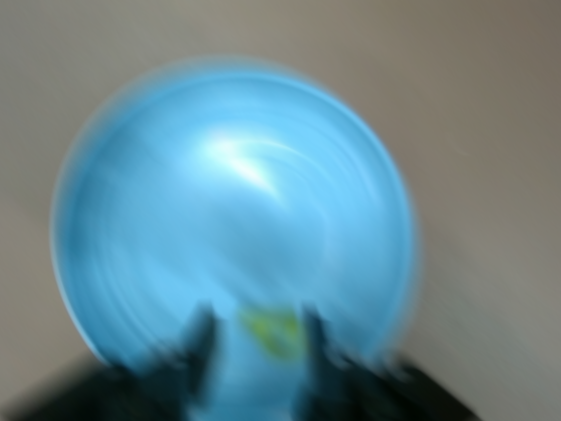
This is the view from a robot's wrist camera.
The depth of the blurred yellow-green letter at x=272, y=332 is twenty-one centimetres.
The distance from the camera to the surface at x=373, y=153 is eighteen centimetres.
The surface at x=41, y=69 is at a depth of twenty-one centimetres.
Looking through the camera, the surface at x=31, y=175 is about twenty-one centimetres away.
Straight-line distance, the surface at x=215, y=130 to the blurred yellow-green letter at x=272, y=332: thirteen centimetres.
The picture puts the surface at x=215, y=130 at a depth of twenty centimetres.
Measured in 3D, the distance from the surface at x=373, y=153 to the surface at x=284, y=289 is nine centimetres.
